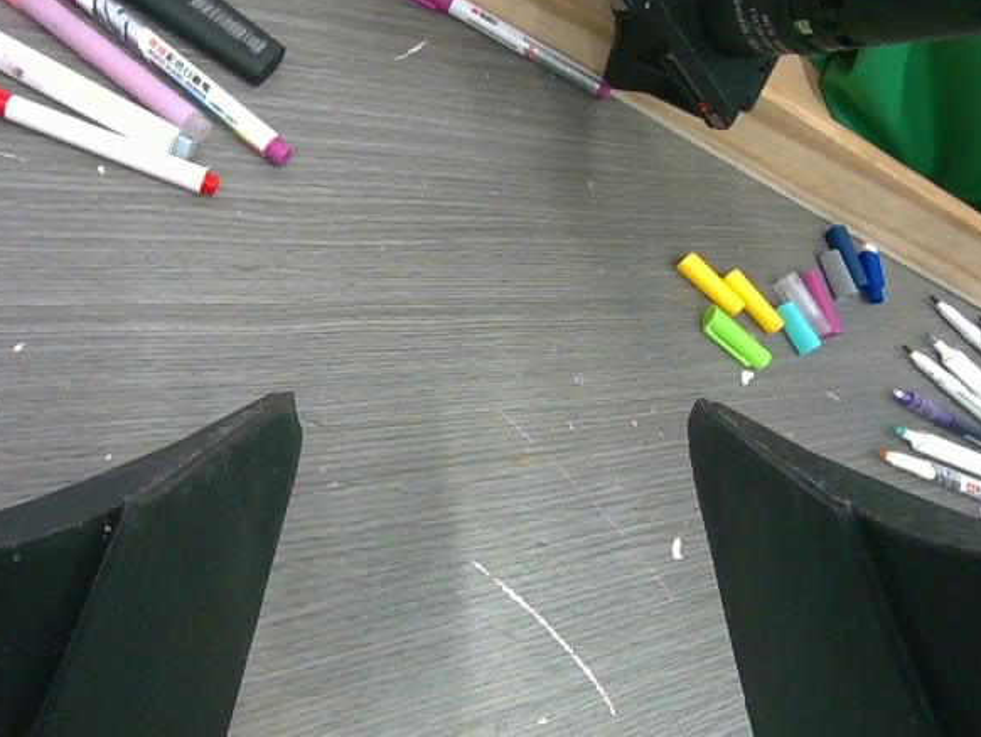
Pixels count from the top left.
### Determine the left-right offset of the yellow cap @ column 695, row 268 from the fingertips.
Right 10.3 cm

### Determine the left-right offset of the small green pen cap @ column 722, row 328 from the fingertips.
Right 11.5 cm

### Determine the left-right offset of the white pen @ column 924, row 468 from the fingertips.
Right 24.2 cm

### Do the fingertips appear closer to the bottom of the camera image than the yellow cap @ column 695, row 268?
Yes

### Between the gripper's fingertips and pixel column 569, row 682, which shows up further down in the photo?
Pixel column 569, row 682

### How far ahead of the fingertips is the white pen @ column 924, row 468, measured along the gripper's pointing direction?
9.7 cm

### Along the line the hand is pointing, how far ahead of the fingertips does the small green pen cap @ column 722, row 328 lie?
13.8 cm

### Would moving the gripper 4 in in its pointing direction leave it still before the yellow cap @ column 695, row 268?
Yes

